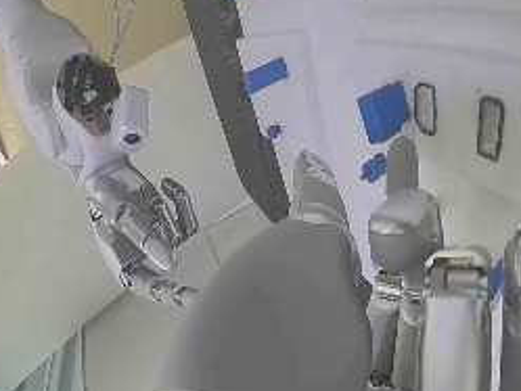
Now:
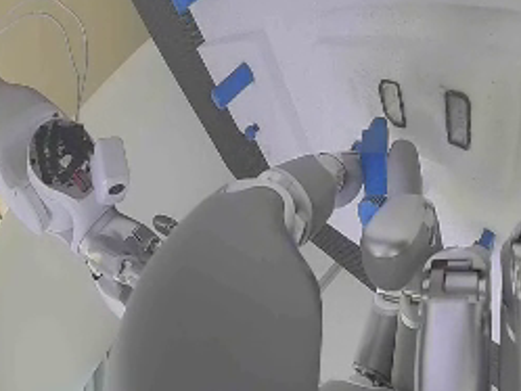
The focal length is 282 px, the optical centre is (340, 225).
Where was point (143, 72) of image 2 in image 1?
[170, 64]
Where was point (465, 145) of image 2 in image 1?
[494, 157]
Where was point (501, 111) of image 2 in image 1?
out of view
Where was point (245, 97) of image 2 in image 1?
[274, 91]
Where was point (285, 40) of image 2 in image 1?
[327, 39]
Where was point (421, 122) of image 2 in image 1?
[452, 130]
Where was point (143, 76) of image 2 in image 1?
[170, 69]
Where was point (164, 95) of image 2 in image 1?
[189, 92]
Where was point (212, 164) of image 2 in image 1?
[223, 173]
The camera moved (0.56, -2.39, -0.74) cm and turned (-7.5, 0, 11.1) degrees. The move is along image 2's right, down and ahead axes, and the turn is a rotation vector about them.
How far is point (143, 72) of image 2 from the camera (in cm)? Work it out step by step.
In image 1: (170, 64)
Lens distortion: too large to triangulate
Depth by eye ~ 112.3 cm
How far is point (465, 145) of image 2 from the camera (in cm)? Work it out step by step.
In image 1: (494, 157)
Lens distortion: too large to triangulate
Depth by eye ~ 12.0 cm
